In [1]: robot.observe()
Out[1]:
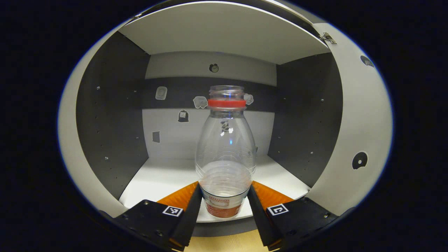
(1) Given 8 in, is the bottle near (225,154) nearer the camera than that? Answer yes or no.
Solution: Yes.
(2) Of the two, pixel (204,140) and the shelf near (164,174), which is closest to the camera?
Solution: Pixel (204,140).
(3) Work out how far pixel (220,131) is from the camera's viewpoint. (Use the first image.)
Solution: Approx. 3.5 in.
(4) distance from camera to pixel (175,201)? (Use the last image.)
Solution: Approx. 3.2 in.
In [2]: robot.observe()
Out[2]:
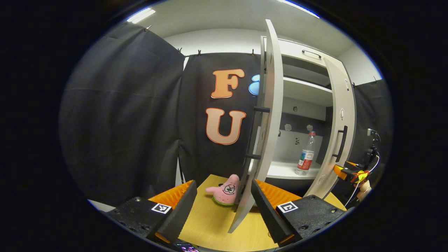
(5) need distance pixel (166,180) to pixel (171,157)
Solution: Approx. 9.2 in.
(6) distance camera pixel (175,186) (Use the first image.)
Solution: Approx. 8.9 in.
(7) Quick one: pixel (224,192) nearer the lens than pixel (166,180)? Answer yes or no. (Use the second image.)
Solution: Yes.
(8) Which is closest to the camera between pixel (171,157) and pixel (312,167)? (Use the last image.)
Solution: Pixel (312,167).
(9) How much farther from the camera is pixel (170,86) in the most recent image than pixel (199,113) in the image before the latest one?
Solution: 16.2 in.
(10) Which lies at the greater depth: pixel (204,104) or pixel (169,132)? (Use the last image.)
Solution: Pixel (204,104).
